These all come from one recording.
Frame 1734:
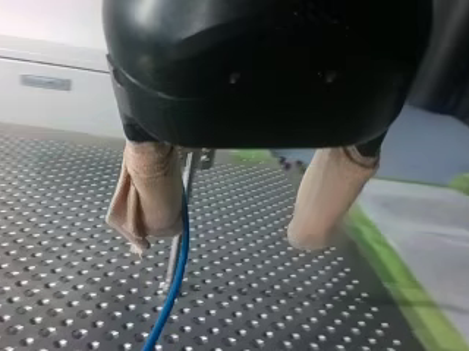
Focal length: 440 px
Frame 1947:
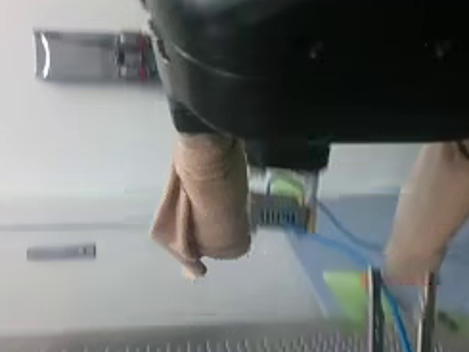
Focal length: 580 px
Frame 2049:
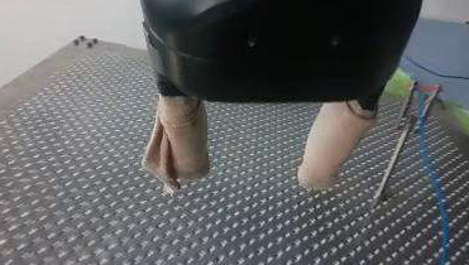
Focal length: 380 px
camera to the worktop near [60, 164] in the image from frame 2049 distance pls It's roughly 48.2 cm from the lens.
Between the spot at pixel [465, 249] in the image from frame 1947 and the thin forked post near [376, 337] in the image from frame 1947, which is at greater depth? The spot at pixel [465, 249] in the image from frame 1947.
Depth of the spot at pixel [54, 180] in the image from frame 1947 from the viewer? Around 126.8 cm.
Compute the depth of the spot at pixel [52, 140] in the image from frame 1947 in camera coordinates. It's 126.0 cm away.
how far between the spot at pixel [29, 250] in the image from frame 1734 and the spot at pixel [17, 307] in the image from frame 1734 About 7.4 cm, straight-line.
